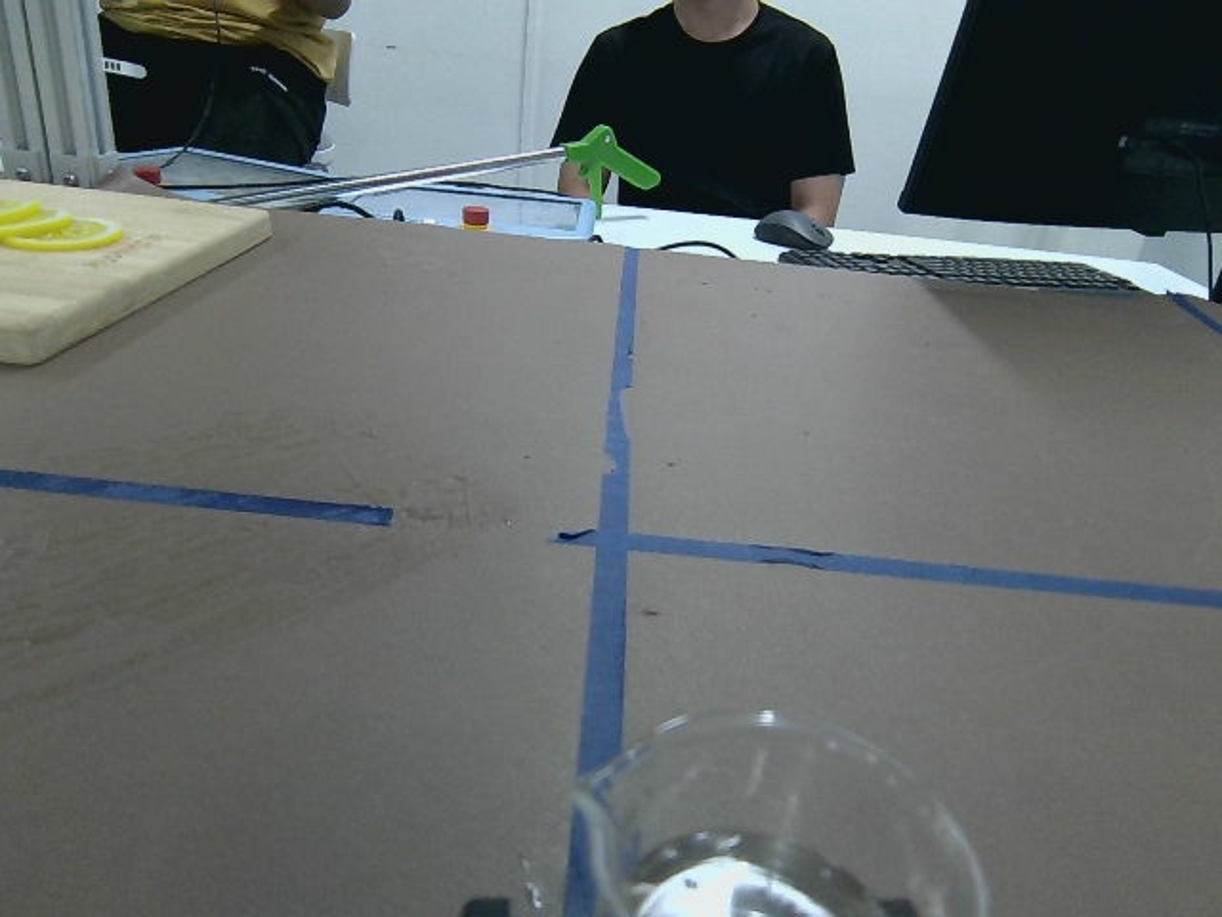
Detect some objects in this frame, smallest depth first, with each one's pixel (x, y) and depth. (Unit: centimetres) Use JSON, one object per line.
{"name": "wooden cutting board", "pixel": [50, 302], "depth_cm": 37.5}
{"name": "yellow lemon slice", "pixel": [10, 211], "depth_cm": 45.1}
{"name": "yellow lemon slice", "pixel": [52, 220], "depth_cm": 45.5}
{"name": "yellow lemon slice", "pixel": [81, 234], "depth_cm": 45.9}
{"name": "black computer monitor", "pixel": [1096, 113], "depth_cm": 67.8}
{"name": "red bottle cap", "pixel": [472, 214], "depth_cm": 93.6}
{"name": "green plastic grabber", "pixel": [598, 151], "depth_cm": 114.4}
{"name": "black computer mouse", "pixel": [789, 228], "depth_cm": 115.6}

